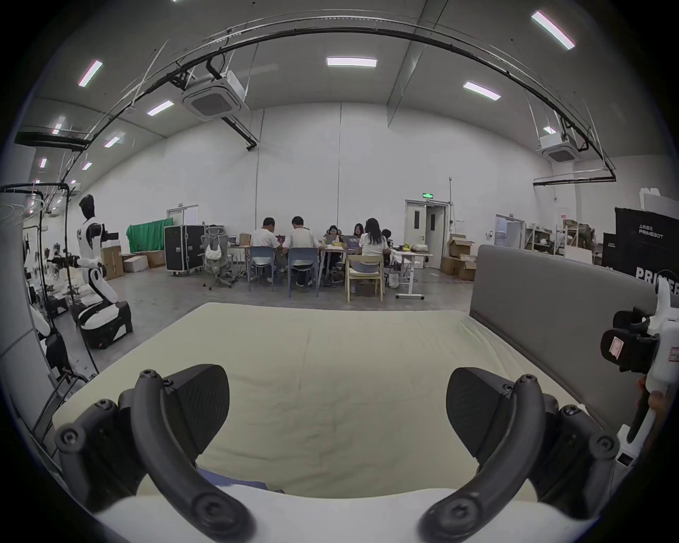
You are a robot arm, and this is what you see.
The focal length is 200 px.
I'm trying to figure out if the spot at (318,274) or the spot at (271,299) is closer to the camera. Which?
Answer:
Looks like the spot at (271,299).
distance from camera to the spot at (434,373) in centimetres?
Answer:
It's roughly 69 centimeters from the lens.
How far is the spot at (434,373) located from the spot at (282,216) in centimetres?
Answer:
That's roughly 597 centimeters.
How far is the spot at (332,98) from me, looking through this camera in centimetres?
Answer:
Around 492 centimeters.
